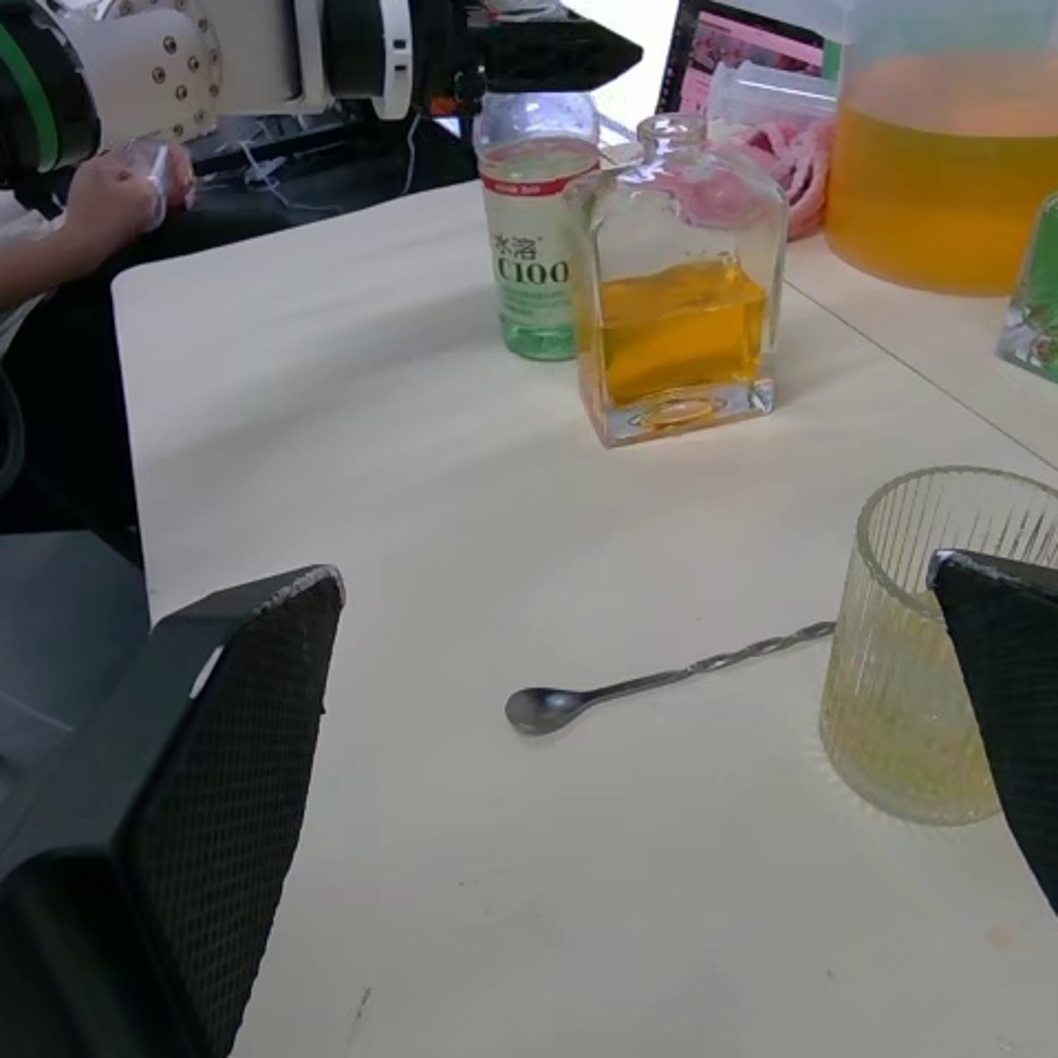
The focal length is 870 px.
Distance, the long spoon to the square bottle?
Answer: 16.7 centimeters
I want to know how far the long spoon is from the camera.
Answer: 32.3 centimeters
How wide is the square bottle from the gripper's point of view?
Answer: 9.4 centimeters
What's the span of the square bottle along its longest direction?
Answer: 14.3 centimeters
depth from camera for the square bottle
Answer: 39.0 centimeters
